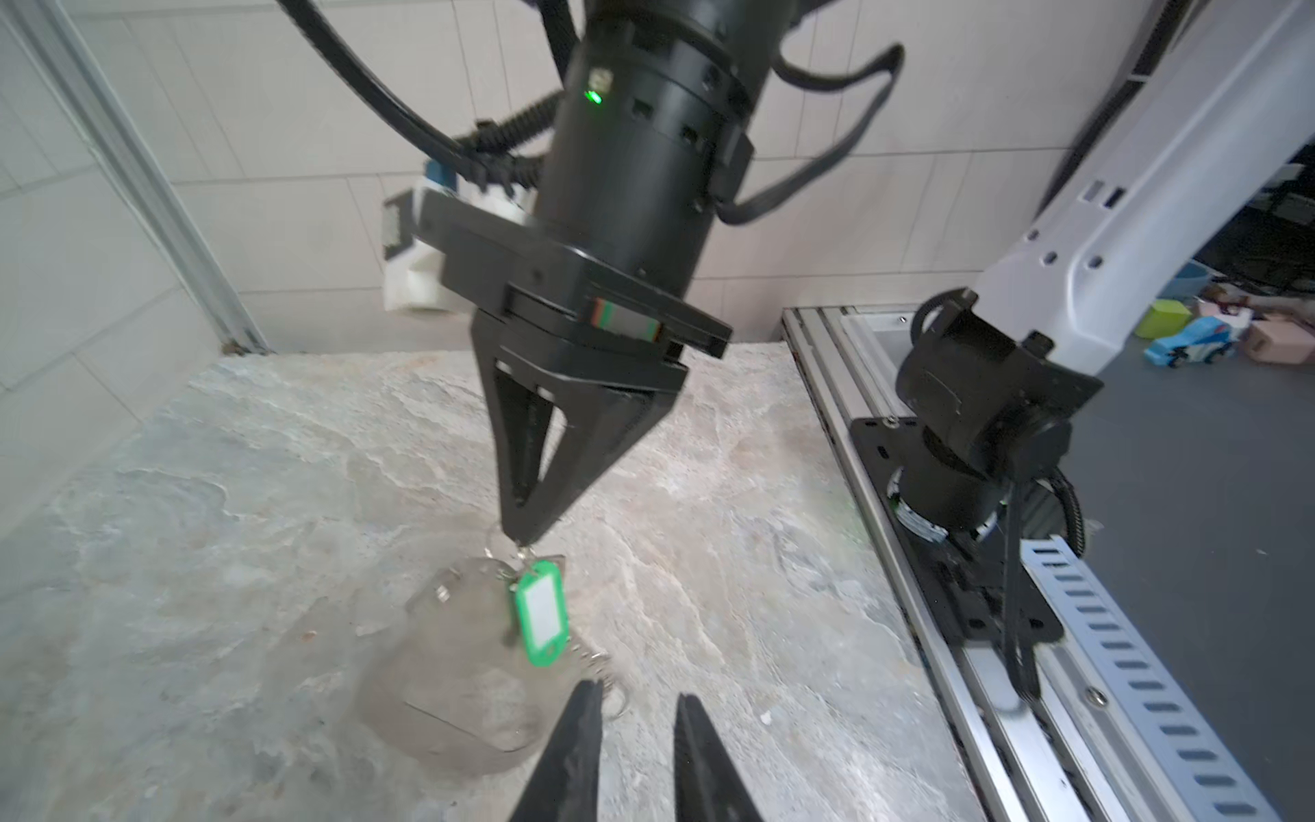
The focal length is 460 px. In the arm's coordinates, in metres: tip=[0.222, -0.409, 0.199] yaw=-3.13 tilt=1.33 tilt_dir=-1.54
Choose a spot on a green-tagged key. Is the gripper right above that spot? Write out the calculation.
Green-tagged key: pixel (541, 601)
Spot straight below the gripper: below the picture
Error right in the picture ≈ -0.044 m
Error up in the picture ≈ 0.071 m
Picture right, in the arm's axes = (cos(yaw), sin(yaw)) = (cos(-3.13), sin(-3.13)) = (-1.000, -0.012)
Picture up, in the arm's axes = (-sin(yaw), cos(yaw)) = (0.012, -1.000)
Move = error right × picture right + error up × picture up = -0.044 × (-1.000, -0.012) + 0.071 × (0.012, -1.000) = (0.045, -0.070) m
New position = tip + move = (0.222, -0.409) + (0.045, -0.070) = (0.267, -0.479) m
Length of the move = √(0.045² + (-0.070)²) = 0.083 m
Lined up (within 0.02 m)? 0.083 ≥ 0.02, so no
